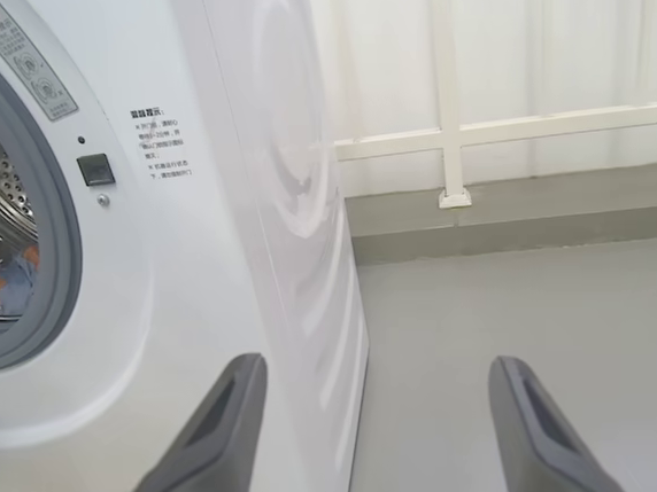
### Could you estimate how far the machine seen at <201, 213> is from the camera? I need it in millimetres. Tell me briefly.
I'd estimate 412mm.

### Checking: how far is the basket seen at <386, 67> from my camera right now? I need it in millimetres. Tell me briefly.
I can't see the basket here.

